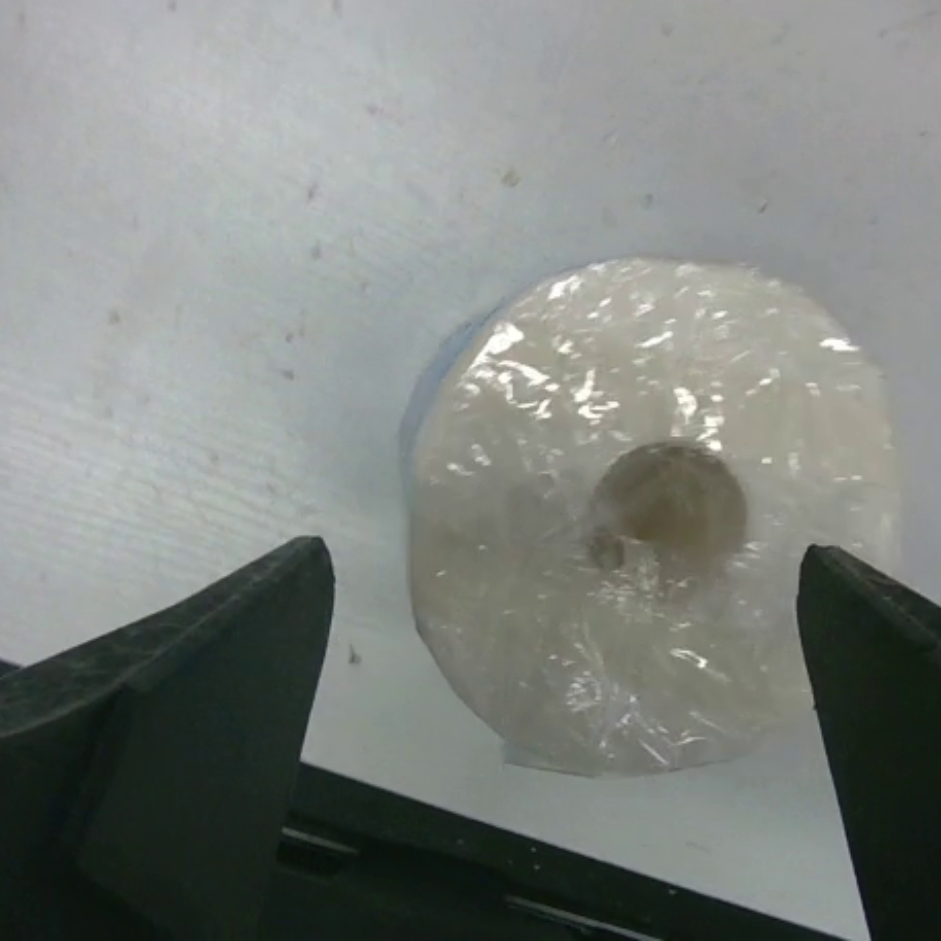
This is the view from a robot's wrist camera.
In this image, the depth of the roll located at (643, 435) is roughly 0.179 m.
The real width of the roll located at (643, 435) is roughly 0.102 m.
